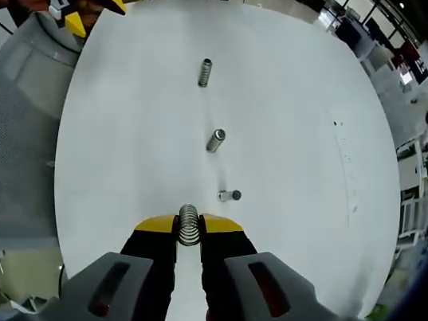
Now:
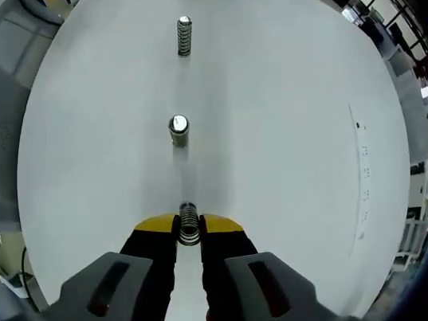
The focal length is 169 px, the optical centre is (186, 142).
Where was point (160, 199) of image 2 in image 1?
[202, 191]
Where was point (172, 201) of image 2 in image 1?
[211, 192]
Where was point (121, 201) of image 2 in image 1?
[173, 198]
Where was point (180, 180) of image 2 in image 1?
[215, 176]
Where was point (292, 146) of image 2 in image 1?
[285, 145]
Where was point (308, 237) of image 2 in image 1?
[309, 210]
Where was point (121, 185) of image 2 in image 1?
[171, 185]
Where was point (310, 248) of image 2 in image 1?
[313, 219]
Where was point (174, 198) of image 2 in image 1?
[213, 189]
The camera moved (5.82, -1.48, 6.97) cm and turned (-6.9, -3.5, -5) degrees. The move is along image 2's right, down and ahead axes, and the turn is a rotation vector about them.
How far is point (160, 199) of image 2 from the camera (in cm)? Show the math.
Same point in image 1: (202, 191)
Lens distortion: small
Corrected for the turn = (202, 191) rotated by (6.9, 3.5, 5) degrees = (209, 171)
Disparity in x = 209 - 160 = 49 px
Pixels from centre = 209 - 186 = 23 px
Depth = (focal length * move right - pixels from centre * move ahead) / disparity = (169 * 5.82 - 23 * 6.97) / 49 = (983.58 - 160.31) / 49 = 823.27 / 49 = 16.8 cm
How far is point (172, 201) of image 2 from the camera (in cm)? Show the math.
Same point in image 1: (211, 192)
Lens distortion: small
Corrected for the turn = (211, 192) rotated by (6.9, 3.5, 5) degrees = (217, 173)
Disparity in x = 217 - 172 = 45 px
Pixels from centre = 217 - 186 = 31 px
Depth = (focal length * move right - pixels from centre * move ahead) / disparity = (169 * 5.82 - 31 * 6.97) / 45 = (983.58 - 216.07) / 45 = 767.51 / 45 = 17.1 cm
